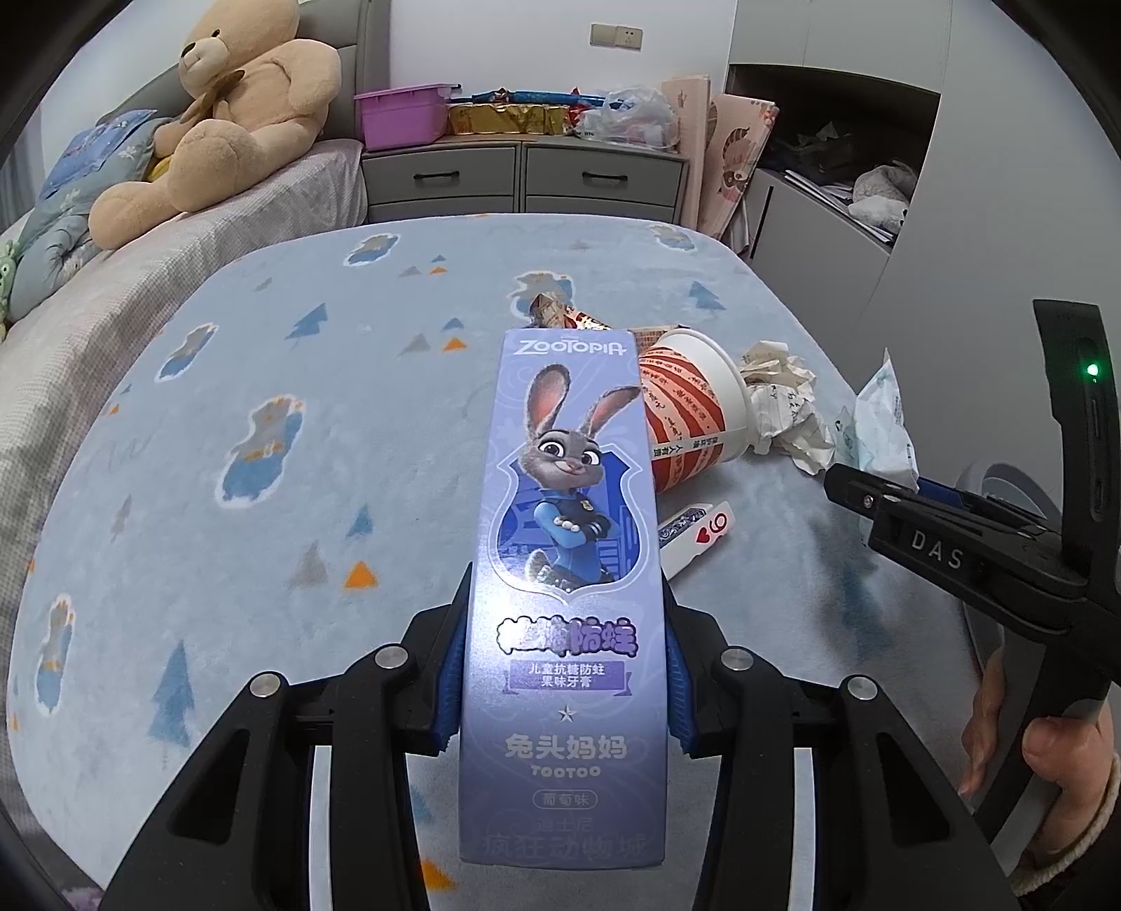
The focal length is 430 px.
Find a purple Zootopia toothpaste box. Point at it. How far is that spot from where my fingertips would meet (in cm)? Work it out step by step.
Where the fingertips would meet: pixel (562, 590), depth: about 13.1 cm
Purple Zootopia toothpaste box: pixel (562, 741), depth: about 7.5 cm
Forward = object depth - fingertip depth = 7.5 - 13.1 = -5.6 cm
Right of the fingertips: about 0.0 cm
Down from the fingertips: about 1.8 cm
Total distance = sqrt(forward^2 + right^2 + down^2) = sqrt((-5.6)^2 + 0.0^2 + 1.8^2) = 5.9 cm
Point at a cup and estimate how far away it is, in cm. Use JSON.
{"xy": [698, 419], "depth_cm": 17.3}
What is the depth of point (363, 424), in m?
0.23
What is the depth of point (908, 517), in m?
0.11
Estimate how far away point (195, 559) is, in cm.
16.5
